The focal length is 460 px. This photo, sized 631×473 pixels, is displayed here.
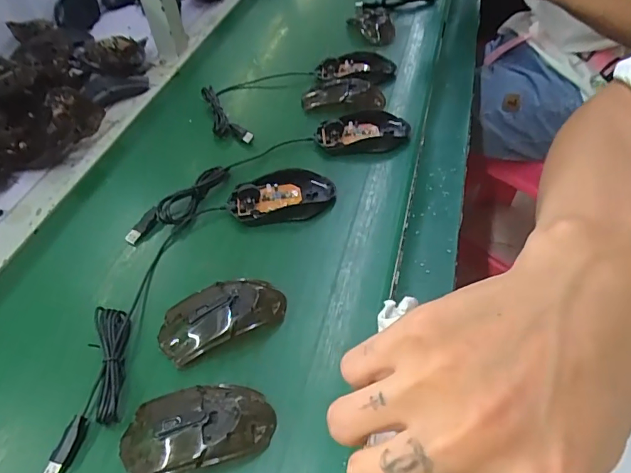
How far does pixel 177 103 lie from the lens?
2.212ft

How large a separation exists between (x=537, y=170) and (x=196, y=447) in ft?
2.87

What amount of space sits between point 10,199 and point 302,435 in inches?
18.17

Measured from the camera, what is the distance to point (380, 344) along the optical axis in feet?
0.60

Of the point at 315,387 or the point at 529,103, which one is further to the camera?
the point at 529,103

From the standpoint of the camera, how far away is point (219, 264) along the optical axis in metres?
0.47

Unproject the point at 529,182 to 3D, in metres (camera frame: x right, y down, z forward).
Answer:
(0.458, -0.115, 0.990)

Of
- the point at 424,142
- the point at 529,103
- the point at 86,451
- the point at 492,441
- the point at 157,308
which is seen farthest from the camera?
the point at 529,103

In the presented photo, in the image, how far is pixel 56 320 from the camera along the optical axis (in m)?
0.54

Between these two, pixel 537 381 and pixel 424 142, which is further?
pixel 424 142

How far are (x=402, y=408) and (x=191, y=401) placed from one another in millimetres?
219

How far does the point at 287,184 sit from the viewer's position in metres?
0.51

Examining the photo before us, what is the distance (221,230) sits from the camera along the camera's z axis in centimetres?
49.0

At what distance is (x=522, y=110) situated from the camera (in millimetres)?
823

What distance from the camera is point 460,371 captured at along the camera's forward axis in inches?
6.34

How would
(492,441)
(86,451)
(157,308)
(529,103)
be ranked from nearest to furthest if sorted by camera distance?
(492,441) < (86,451) < (157,308) < (529,103)

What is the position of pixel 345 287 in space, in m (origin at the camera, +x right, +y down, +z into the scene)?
(0.028, 0.047, 0.429)

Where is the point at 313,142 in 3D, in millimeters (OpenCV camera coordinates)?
(-2, -116, 571)

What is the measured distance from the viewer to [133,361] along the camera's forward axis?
39.6cm

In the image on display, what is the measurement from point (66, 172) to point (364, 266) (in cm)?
39.8

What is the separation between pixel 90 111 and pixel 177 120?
11.9cm

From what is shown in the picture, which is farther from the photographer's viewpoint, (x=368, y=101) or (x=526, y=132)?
(x=526, y=132)

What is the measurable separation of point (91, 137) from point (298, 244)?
14.03 inches
